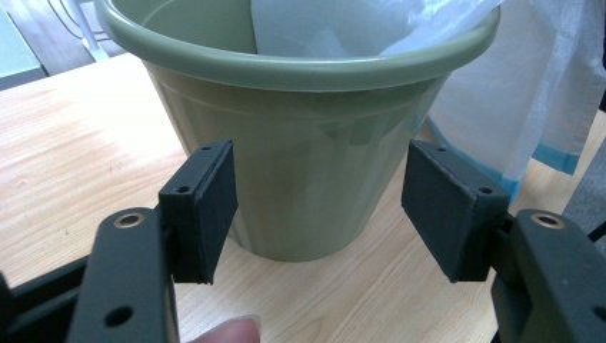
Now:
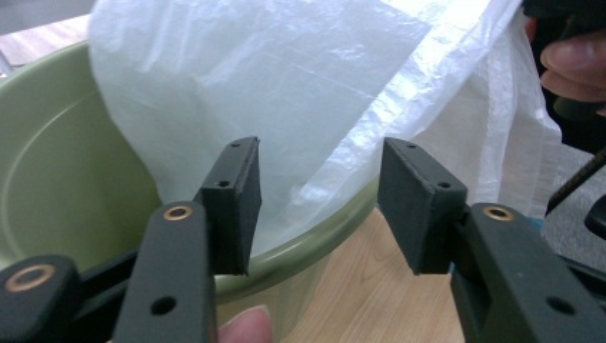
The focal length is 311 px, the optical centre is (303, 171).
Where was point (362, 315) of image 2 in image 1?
[416, 243]
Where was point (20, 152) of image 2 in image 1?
[148, 17]
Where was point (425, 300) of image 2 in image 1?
hidden
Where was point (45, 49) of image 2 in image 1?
hidden
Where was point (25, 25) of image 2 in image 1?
out of view
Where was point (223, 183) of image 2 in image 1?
on the gripper
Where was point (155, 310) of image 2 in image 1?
on the gripper
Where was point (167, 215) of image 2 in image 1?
on the gripper
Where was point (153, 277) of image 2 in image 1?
on the gripper
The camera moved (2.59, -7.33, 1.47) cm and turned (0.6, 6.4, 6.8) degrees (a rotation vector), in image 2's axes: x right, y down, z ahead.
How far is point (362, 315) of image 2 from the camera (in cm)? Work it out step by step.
Same point in image 1: (416, 243)
Lens distortion: small
With the camera's turn undone = (416, 243) rotated by (-0.6, -6.4, -6.8) degrees = (386, 232)
Disparity in y = 232 - 315 = -83 px
Pixels from centre = 232 - 171 = 61 px
Depth = (focal length * move down - pixels from centre * move ahead) / disparity = (311 * (-7.33) - 61 * 1.47) / (-83) = (-2279.63 - 89.67) / (-83) = -2369.3 / (-83) = 28.5 cm
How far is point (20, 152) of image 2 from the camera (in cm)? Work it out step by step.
Same point in image 1: (148, 17)
Lens distortion: small
With the camera's turn undone = (148, 17) rotated by (-0.6, -6.4, -6.8) degrees = (84, 33)
Disparity in y = 33 - 152 = -119 px
Pixels from centre = 33 - 171 = -138 px
Depth = (focal length * move down - pixels from centre * move ahead) / disparity = (311 * (-7.33) - (-138) * 1.47) / (-119) = (-2279.63 - (-202.86)) / (-119) = -2076.77 / (-119) = 17.5 cm
